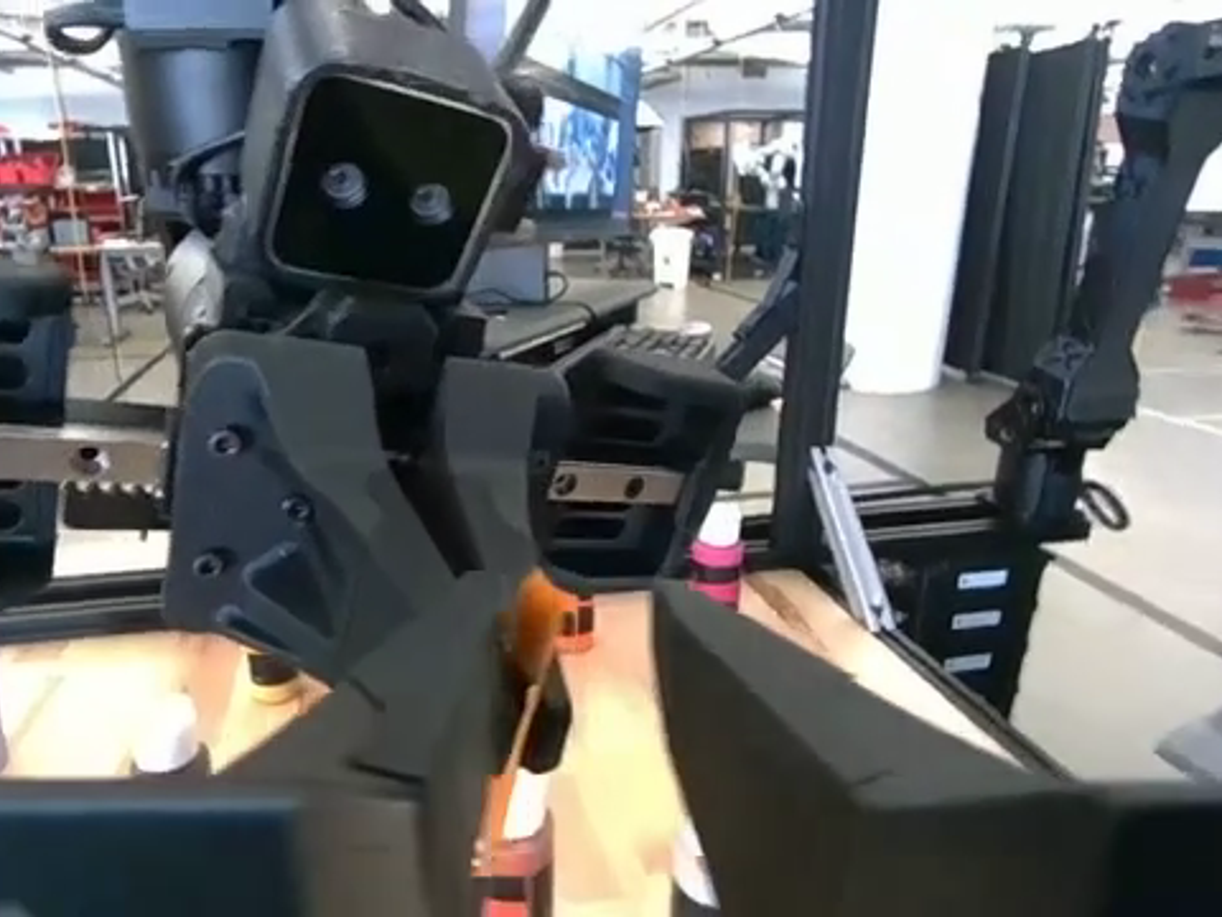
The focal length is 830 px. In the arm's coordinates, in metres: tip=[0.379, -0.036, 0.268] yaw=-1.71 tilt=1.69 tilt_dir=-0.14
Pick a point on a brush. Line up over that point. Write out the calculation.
Brush: pixel (538, 620)
Spot straight below the gripper: (575, 707)
Offset right in the picture ≈ -0.004 m
Offset up in the picture ≈ 0.009 m
Picture right, in the arm's axes = (cos(yaw), sin(yaw)) = (cos(-1.71), sin(-1.71)) = (-0.139, -0.990)
Picture up, in the arm's axes = (-sin(yaw), cos(yaw)) = (0.990, -0.139)
Move = offset right × picture right + offset up × picture up = -0.004 × (-0.139, -0.990) + 0.009 × (0.990, -0.139) = (0.009, 0.003) m
Goal = tip + move = (0.379, -0.036) + (0.009, 0.003) = (0.388, -0.033) m
Distance to move = √(0.009² + 0.003²) = 0.009 m
Lined up before the move (within 0.02 m)? 0.009 < 0.02, so yes
